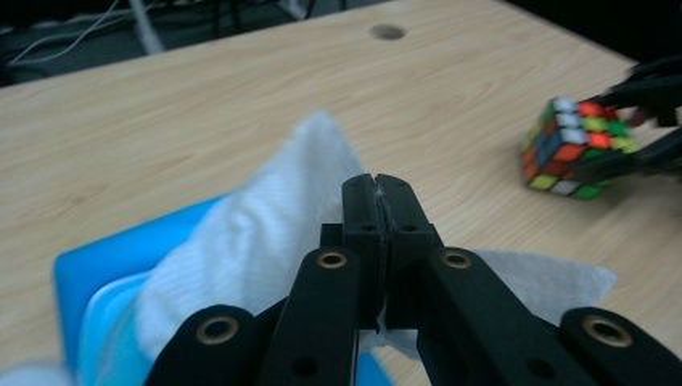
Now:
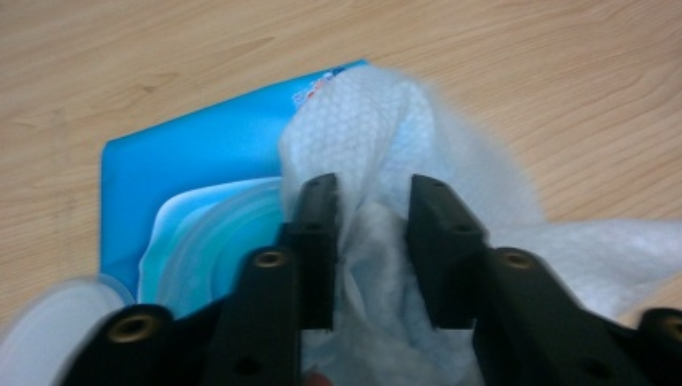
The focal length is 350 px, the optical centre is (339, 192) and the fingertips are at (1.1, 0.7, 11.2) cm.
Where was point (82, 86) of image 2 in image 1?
[8, 199]
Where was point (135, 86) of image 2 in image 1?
[65, 197]
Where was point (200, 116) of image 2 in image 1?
[137, 231]
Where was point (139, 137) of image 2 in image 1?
[85, 251]
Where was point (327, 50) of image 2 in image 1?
[237, 166]
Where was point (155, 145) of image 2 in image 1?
[101, 255]
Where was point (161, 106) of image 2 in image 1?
[89, 216]
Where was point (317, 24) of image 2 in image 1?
[229, 145]
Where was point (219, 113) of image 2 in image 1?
[153, 228]
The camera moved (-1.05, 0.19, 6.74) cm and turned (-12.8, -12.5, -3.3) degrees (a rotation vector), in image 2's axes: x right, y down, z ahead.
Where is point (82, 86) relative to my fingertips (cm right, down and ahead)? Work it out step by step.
In image 1: (8, 199)
Lens distortion: small
Without the rotation = (8, 199) rotated by (12.8, 12.5, 3.3) degrees = (126, 110)
Shift in x = 126 − 82 = 44 px
Pixels from centre = 126 − 339 = -213 px
Depth = (focal length × move right − pixels from centre × move ahead) / shift = (350 × (-1.05) − (-213) × 6.74) / 44 = (-367.5 − (-1435.62)) / 44 = 1068.12 / 44 = 24.3 cm
Right of the camera ≈ -18.1 cm
Down from the camera ≈ -7.5 cm
Offset = (right, down, depth) − fingertips = (-18.1, -7.5, 24.3) − (1.1, 0.7, 11.2) = (-19.2, -8.2, 13.1) cm
Between the fingers? no
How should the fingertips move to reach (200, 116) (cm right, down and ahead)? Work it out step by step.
In image 1: (137, 231)
Lens distortion: small
Without the rotation = (137, 231) rotated by (12.8, 12.5, 3.3) degrees = (229, 144)
Shift in x = 229 − 200 = 29 px
Pixels from centre = 229 − 339 = -110 px
Depth = (focal length × move right − pixels from centre × move ahead) / shift = (350 × (-1.05) − (-110) × 6.74) / 29 = (-367.5 − (-741.4)) / 29 = 373.9 / 29 = 12.9 cm
Right of the camera = (x − centre x) × depth / focal length = (200 − 339) × 12.9 / 350 = -5.1 cm
Down from the camera = (y − centre y) × depth / focal length = (116 − 192) × 12.9 / 350 = -2.8 cm
Offset = (right, down, depth) − fingertips = (-5.1, -2.8, 12.9) − (1.1, 0.7, 11.2) = (-6.2, -3.5, 1.7) cm
Between the fingers? no
